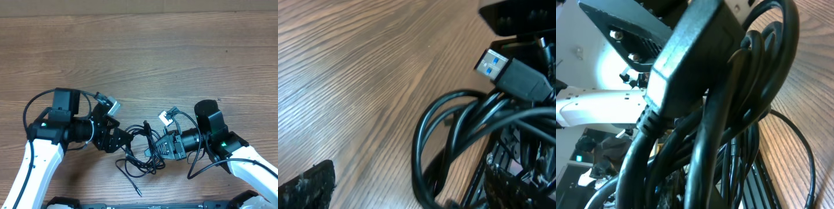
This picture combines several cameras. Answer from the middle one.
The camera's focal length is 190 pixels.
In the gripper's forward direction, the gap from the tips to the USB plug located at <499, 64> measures 4.8 centimetres.
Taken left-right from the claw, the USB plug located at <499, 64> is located 5.6 centimetres right.
